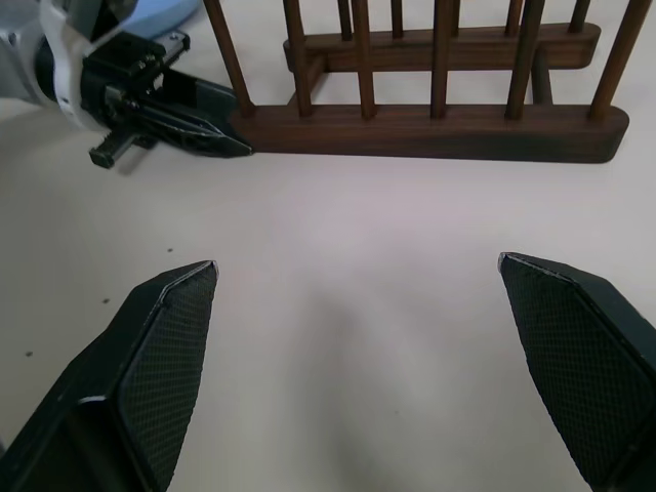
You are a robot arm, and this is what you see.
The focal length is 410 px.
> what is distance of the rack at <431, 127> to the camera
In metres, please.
0.212 m
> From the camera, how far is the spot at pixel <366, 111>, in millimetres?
224 mm
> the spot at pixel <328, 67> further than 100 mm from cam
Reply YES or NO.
YES
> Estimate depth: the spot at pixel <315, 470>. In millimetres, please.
131 mm
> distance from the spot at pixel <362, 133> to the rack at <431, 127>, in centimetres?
3.7 cm
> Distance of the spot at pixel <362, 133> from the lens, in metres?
0.225 m
